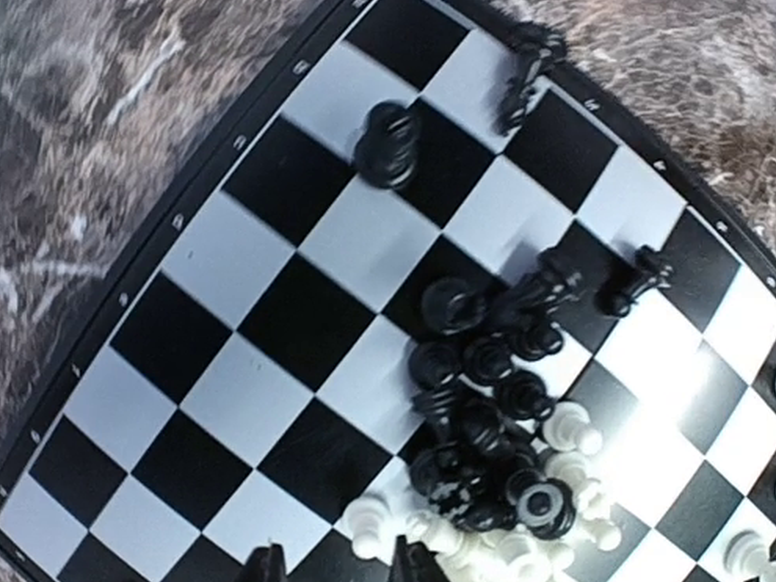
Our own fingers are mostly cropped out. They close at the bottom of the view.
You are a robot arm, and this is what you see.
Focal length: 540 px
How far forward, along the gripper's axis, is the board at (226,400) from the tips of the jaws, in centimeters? 7.3 cm
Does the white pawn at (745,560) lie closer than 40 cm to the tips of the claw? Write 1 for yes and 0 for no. 1
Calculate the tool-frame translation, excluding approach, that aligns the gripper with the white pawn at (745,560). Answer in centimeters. 15.8 cm to the right; 6.9 cm down
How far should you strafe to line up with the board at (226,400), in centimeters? 3.5 cm to the left
